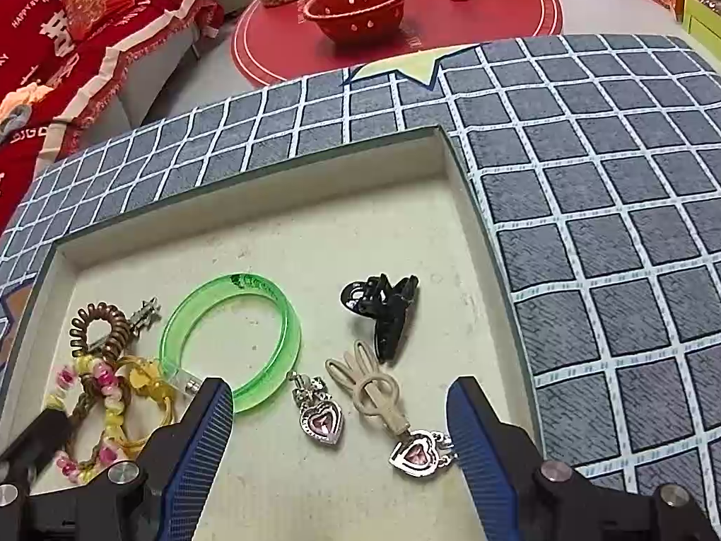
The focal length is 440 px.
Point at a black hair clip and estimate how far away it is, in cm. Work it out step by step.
Pixel: (378, 300)
Endpoints: (341, 299), (405, 321)
Span in the image = sqrt((405 - 341)^2 + (321 - 299)^2) = 68 px
Real span ≈ 3.0 cm
Distance from the camera = focal length * real span / span in the image = 440 * 3.0 / 68 = 19.4 cm
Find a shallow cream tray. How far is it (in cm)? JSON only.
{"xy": [296, 510], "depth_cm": 16.0}
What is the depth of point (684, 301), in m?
0.16
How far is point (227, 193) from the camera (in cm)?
25.4
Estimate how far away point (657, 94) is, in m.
0.24
